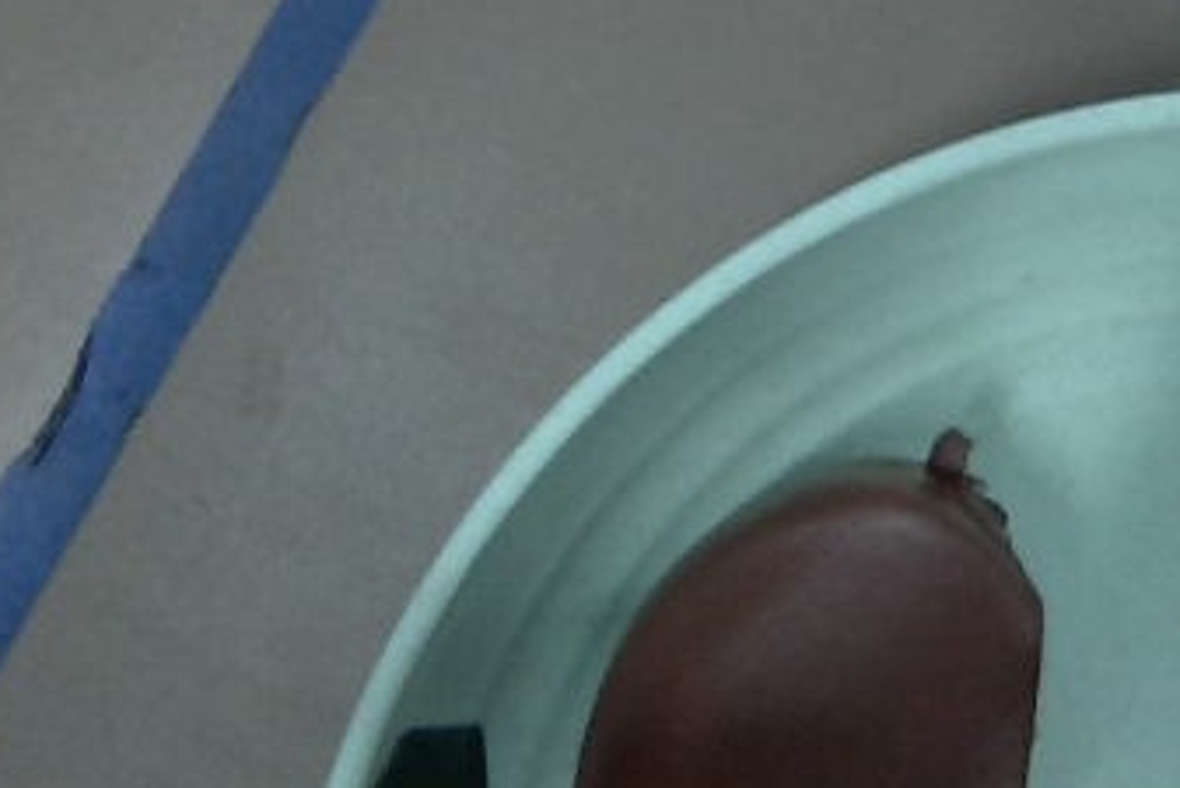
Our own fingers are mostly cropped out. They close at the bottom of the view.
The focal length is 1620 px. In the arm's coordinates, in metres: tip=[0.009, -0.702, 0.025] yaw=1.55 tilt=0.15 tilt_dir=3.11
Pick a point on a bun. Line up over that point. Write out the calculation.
Bun: at (803, 761)
Where the gripper would land: (929, 772)
Offset right in the image: about -0.012 m
Offset up in the image: about 0.007 m
Image right, in the arm's axes = (cos(yaw), sin(yaw)) = (cos(1.55), sin(1.55)) = (0.021, 1.000)
Image up, in the arm's axes = (-sin(yaw), cos(yaw)) = (-1.000, 0.021)
Move = offset right * image right + offset up * image up = -0.012 * (0.021, 1.000) + 0.007 * (-1.000, 0.021) = (-0.007, -0.012) m
Goal = tip + move = (0.009, -0.702) + (-0.007, -0.012) = (0.002, -0.714) m
Length of the move = sqrt((-0.007)^2 + (-0.012)^2) = 0.014 m
Lined up before the move (within 0.02 m)? 0.014 < 0.02, so yes
